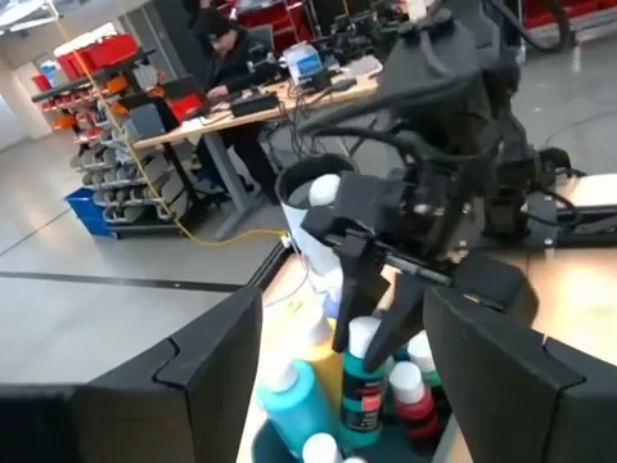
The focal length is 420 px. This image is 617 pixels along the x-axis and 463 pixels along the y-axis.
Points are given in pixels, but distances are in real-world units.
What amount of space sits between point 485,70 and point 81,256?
12.461 feet

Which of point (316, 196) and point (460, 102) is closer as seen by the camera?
point (460, 102)

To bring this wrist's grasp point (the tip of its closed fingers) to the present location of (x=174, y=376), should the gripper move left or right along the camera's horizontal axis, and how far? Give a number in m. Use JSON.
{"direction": "left", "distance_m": 0.030}

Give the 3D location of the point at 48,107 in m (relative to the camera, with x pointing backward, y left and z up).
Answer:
(-3.150, 1.982, 0.944)

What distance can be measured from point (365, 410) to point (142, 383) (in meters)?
0.313

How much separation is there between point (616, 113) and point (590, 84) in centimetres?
60.8

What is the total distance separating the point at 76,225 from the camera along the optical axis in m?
4.171

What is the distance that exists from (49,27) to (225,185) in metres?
3.614

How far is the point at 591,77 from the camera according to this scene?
3.139m

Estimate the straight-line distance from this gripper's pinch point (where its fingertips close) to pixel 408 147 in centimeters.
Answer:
19.8

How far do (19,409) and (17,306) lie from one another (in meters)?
3.751

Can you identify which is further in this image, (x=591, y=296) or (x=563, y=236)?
(x=563, y=236)

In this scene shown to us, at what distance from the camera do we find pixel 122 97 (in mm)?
2632

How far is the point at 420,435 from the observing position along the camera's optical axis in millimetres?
361

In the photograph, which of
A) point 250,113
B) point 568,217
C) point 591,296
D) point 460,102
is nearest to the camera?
point 460,102

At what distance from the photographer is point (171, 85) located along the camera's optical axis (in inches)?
105.00

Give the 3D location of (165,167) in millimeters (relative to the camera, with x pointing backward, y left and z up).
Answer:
(-3058, 1053, 467)

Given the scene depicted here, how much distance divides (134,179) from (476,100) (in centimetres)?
307.8

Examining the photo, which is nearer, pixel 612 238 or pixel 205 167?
pixel 612 238

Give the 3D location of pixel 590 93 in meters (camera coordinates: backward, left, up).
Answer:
(-2.945, -2.009, 0.983)

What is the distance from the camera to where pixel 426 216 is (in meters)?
0.285

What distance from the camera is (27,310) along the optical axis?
2972 millimetres

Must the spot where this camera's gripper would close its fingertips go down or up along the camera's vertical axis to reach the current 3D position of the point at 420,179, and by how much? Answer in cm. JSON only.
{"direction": "up", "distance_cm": 5.6}

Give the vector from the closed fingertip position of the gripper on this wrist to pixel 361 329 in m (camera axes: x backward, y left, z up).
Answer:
(-0.200, -0.030, -0.053)

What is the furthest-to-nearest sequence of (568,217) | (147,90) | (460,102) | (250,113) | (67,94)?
(67,94), (147,90), (250,113), (568,217), (460,102)

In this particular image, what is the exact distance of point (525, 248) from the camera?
1.843 feet

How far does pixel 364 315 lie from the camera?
329 millimetres
